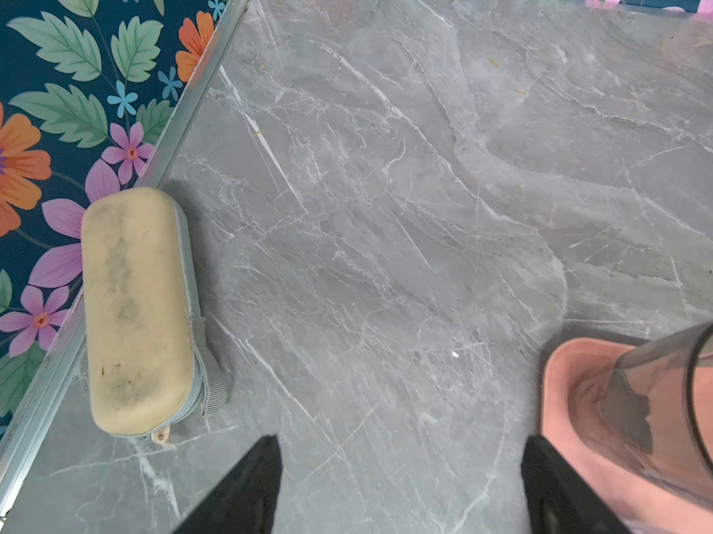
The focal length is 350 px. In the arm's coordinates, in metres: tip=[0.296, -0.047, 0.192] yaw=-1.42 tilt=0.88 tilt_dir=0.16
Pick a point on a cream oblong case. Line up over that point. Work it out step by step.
Cream oblong case: pixel (155, 376)
Spot straight below the gripper: (403, 435)
Gap right in the picture ≈ -0.167 m
Gap up in the picture ≈ 0.037 m
Picture right, in the arm's axes = (cos(yaw), sin(yaw)) = (cos(-1.42), sin(-1.42)) = (0.150, -0.989)
Picture up, in the arm's axes = (-sin(yaw), cos(yaw)) = (0.989, 0.150)
Move = gap right × picture right + gap up × picture up = -0.167 × (0.150, -0.989) + 0.037 × (0.989, 0.150) = (0.012, 0.171) m
New position = tip + move = (0.296, -0.047) + (0.012, 0.171) = (0.308, 0.124) m
Length of the move = √(0.012² + 0.171²) = 0.171 m
Lined up before moving (within 0.02 m)? 0.171 ≥ 0.02, so no
